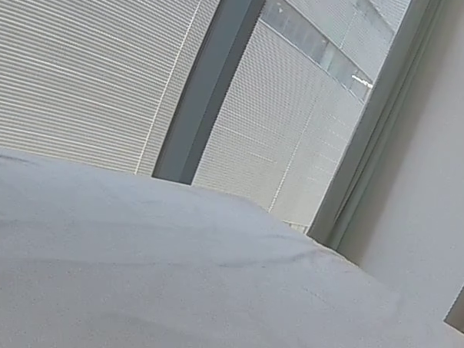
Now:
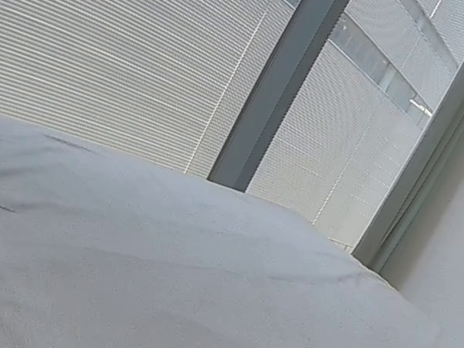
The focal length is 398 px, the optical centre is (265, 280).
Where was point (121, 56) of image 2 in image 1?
[49, 61]
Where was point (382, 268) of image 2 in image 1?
[339, 243]
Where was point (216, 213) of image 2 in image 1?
[160, 208]
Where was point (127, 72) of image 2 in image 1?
[57, 77]
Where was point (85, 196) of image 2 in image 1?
[22, 207]
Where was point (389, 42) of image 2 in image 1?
[321, 19]
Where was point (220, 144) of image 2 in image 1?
[162, 138]
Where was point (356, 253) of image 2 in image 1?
[311, 232]
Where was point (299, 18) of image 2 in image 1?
[227, 3]
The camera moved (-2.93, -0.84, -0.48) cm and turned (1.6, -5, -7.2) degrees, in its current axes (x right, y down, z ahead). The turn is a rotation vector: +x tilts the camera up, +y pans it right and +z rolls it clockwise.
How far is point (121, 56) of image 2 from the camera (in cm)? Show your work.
Match in image 1: (49, 61)
Lens distortion: too large to triangulate
Estimated depth ≈ 109.5 cm
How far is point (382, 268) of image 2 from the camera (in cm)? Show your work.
Match in image 1: (339, 243)
Lens distortion: small
Without the rotation = (339, 243) rotated by (-1.6, 5, 7.2) degrees = (379, 265)
Parallax in x = 379 − 382 = -3 px, too small to triangulate
Estimated depth ≈ 220.1 cm
